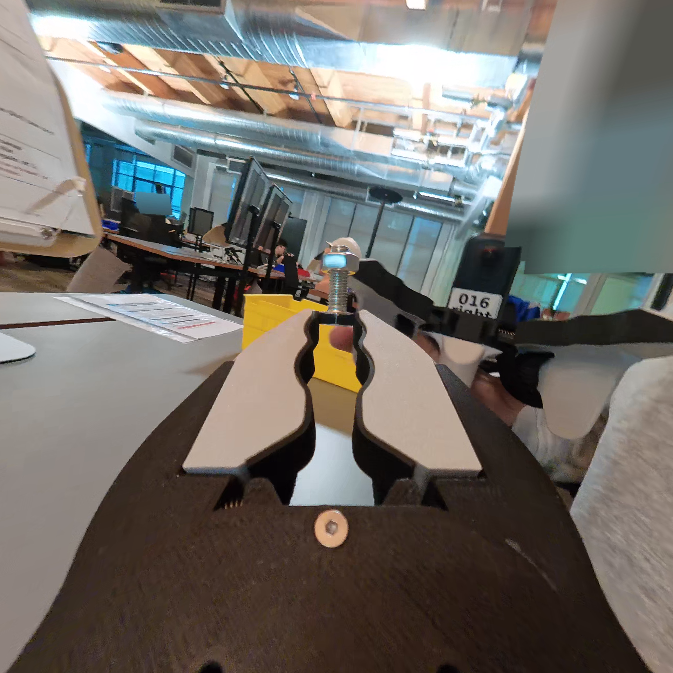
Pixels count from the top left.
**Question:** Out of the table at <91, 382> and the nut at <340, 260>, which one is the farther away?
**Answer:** the table

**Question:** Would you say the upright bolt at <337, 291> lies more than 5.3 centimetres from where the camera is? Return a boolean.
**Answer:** true

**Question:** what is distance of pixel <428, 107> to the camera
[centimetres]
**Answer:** ~374.3 centimetres

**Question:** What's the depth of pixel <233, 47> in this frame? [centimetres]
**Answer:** ~255.7 centimetres

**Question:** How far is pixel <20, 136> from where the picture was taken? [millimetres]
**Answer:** ~281 millimetres

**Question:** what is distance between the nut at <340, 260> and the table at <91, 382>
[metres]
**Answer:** ~0.329 metres

